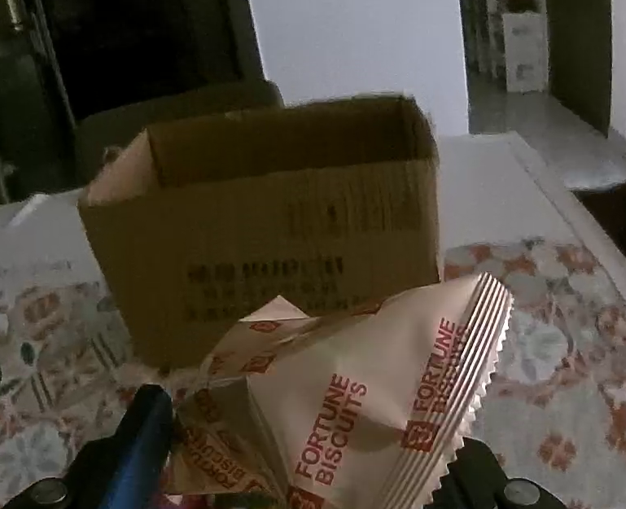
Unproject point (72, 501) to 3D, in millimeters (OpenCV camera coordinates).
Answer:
(-41, 43, 72)

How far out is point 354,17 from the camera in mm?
1301

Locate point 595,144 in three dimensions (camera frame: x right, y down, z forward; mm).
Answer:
(1564, -603, 2414)

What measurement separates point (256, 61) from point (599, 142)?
2.050 meters

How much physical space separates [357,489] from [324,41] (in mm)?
1414

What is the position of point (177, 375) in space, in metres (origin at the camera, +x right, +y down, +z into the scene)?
(-0.104, 0.093, 0.369)

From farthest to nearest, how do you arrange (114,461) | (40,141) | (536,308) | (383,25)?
(40,141)
(383,25)
(536,308)
(114,461)

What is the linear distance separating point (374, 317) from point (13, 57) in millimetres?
1883

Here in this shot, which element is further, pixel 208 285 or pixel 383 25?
pixel 383 25

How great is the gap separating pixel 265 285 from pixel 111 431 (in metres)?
0.157

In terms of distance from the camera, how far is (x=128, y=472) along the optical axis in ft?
0.274

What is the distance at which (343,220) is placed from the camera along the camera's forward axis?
290mm

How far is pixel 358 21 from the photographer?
1.309 m

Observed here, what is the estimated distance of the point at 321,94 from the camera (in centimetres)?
142.6

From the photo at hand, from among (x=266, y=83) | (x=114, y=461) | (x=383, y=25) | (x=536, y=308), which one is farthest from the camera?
(x=383, y=25)

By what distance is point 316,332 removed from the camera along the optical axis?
102 mm

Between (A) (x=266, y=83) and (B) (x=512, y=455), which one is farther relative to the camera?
(A) (x=266, y=83)

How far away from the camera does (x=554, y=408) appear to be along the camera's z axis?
0.948 feet

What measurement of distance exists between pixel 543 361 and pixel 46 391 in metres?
0.390

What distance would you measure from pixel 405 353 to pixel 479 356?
1.5 centimetres

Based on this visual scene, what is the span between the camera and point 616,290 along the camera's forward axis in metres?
0.370

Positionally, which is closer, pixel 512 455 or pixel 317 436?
pixel 317 436

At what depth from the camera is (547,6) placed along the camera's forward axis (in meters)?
2.856
